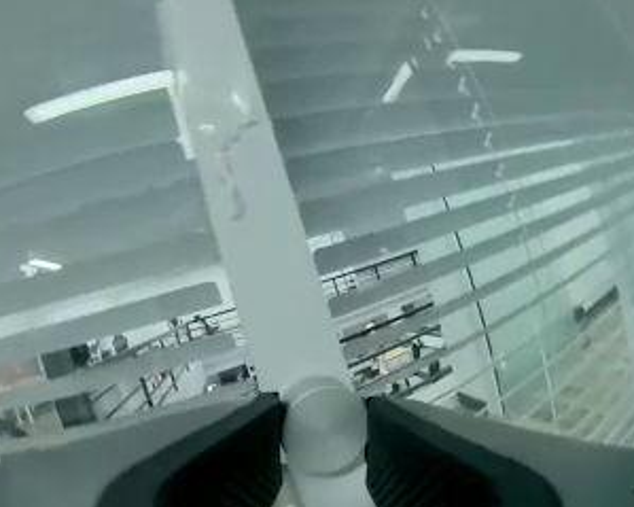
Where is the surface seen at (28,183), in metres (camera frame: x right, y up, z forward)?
(-0.125, 0.029, 0.110)

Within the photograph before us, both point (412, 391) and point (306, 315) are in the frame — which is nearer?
point (306, 315)

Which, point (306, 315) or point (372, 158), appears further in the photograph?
point (372, 158)

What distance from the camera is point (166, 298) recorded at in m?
0.128

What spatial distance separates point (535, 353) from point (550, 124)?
0.182 m

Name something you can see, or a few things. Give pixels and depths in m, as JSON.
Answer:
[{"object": "blind wand", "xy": [329, 427], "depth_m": 0.099}]

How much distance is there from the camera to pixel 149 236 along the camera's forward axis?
123mm

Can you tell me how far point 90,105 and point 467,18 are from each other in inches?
10.85

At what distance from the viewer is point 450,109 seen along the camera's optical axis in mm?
186

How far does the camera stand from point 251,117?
0.385 ft

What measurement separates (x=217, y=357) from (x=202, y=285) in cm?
3.2

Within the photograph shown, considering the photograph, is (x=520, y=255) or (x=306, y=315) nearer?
(x=306, y=315)

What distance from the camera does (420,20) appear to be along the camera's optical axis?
19.6cm

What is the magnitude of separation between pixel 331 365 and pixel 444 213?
10.8cm

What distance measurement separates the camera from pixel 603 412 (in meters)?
0.179

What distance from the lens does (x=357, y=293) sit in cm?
14.7

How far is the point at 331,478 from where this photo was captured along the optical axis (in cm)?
10.1

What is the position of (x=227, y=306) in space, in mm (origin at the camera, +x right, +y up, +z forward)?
(-38, -23, 135)
